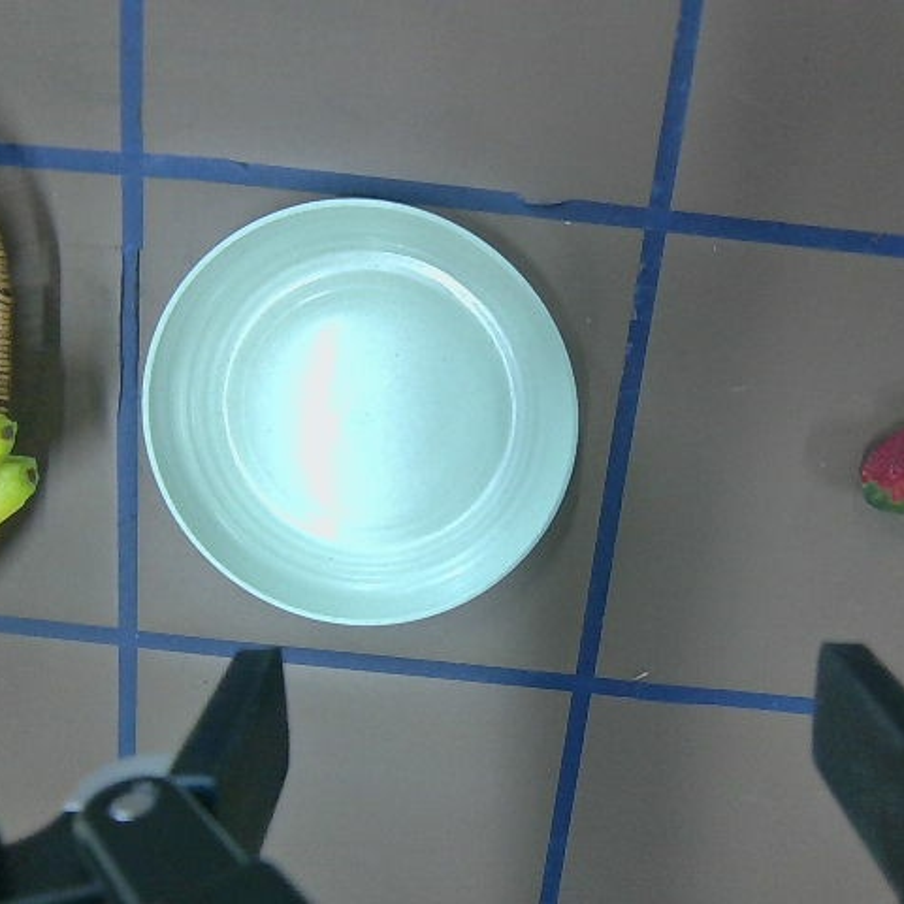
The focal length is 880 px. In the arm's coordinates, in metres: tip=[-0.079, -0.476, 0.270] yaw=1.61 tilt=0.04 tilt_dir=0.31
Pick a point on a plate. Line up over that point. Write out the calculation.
Plate: pixel (360, 381)
Where the gripper would land: (517, 400)
Error right in the picture: about -0.073 m
Error up in the picture: about 0.010 m
Picture right, in the arm's axes = (cos(yaw), sin(yaw)) = (cos(1.61), sin(1.61)) = (-0.039, 0.999)
Picture up, in the arm's axes = (-sin(yaw), cos(yaw)) = (-0.999, -0.039)
Move = error right * picture right + error up * picture up = -0.073 * (-0.039, 0.999) + 0.010 * (-0.999, -0.039) = (-0.007, -0.073) m
New position = tip + move = (-0.079, -0.476) + (-0.007, -0.073) = (-0.086, -0.549) m
Distance to move = sqrt((-0.007)^2 + (-0.073)^2) = 0.073 m
Lined up already (within 0.02 m)? 0.073 >= 0.02, so no
